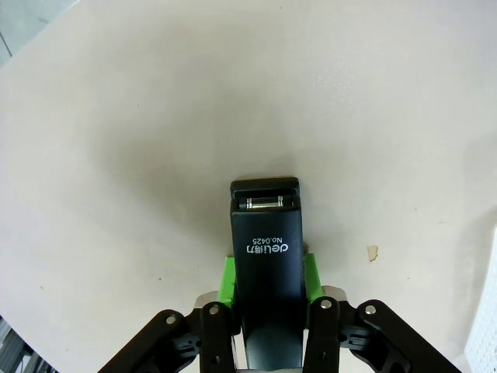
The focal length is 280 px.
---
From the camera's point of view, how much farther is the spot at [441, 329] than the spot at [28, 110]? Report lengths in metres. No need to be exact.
0.08m
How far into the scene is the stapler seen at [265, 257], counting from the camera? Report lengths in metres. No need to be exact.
0.11m
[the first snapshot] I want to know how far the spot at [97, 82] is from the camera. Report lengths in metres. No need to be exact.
0.12m
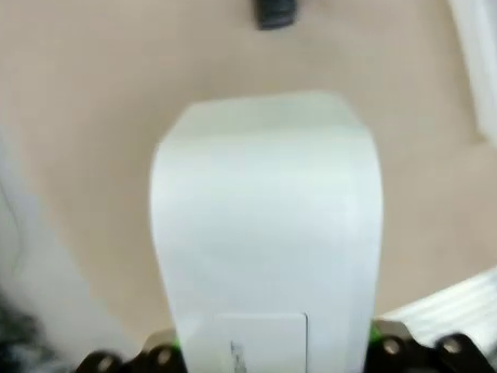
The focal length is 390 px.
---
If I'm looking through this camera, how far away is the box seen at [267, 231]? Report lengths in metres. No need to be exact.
0.08m
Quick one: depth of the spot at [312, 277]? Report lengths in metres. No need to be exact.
0.09m
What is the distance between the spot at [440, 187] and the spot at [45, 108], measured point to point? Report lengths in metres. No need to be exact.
0.42m
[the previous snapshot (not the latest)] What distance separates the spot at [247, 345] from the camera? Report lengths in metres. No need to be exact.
0.12m
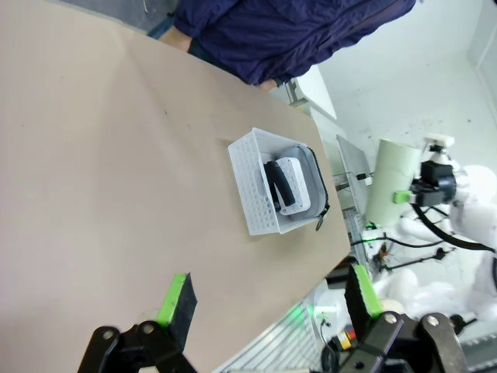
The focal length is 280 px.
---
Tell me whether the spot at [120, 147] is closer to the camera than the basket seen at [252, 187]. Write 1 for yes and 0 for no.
1
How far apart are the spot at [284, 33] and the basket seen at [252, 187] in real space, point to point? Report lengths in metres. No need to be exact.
0.38m
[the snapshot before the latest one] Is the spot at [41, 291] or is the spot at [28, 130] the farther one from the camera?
The spot at [41, 291]
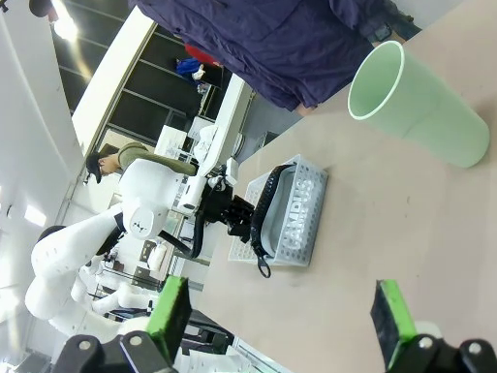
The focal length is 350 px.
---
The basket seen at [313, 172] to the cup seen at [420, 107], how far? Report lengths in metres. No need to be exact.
0.38m
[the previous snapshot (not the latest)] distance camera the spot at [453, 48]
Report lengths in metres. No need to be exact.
2.24m
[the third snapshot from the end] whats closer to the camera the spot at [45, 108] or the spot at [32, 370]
The spot at [45, 108]
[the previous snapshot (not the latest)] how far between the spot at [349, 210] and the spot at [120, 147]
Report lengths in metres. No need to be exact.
2.12m
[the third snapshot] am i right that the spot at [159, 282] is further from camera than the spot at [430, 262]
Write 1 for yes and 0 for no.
0
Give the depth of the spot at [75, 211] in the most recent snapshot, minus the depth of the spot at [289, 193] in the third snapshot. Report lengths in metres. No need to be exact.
5.17m
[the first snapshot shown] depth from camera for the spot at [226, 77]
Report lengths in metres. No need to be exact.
0.12m
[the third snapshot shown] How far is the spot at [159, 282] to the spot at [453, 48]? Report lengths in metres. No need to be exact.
3.49m
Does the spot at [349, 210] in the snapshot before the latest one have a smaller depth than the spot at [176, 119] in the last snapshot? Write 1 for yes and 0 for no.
1
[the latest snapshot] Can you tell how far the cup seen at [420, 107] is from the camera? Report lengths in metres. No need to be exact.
0.29m
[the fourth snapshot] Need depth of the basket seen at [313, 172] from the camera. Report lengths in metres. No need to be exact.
0.67m
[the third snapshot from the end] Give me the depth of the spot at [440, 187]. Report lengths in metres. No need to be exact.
0.39m
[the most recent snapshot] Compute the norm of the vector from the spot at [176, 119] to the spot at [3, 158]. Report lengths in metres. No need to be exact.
3.76m
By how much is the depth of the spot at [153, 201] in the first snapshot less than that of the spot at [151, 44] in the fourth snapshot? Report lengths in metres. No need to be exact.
5.70m
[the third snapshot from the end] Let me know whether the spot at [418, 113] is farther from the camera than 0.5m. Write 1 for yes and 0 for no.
0
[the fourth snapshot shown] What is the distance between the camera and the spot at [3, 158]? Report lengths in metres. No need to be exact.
2.65m
